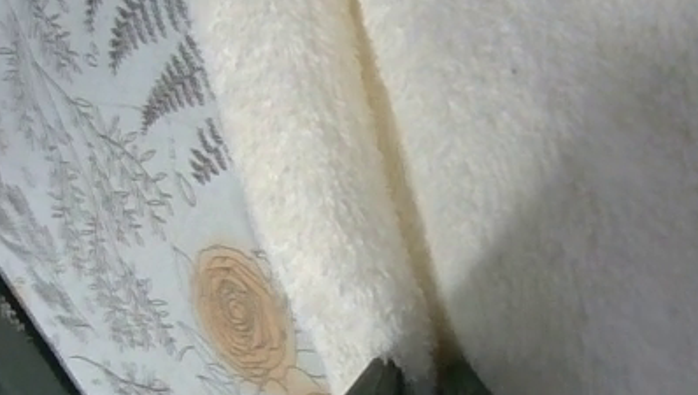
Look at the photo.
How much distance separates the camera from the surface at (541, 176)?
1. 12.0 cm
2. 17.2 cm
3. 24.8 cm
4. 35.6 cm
1. 12.0 cm
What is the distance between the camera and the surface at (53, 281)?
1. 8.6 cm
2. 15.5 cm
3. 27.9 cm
3. 27.9 cm
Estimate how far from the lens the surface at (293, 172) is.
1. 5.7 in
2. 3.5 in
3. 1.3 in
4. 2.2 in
1. 5.7 in
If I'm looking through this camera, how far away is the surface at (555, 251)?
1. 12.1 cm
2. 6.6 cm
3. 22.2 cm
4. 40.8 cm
1. 12.1 cm
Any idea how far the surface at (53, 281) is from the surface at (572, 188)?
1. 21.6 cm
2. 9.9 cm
1. 21.6 cm
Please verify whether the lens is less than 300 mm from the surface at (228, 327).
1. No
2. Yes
2. Yes
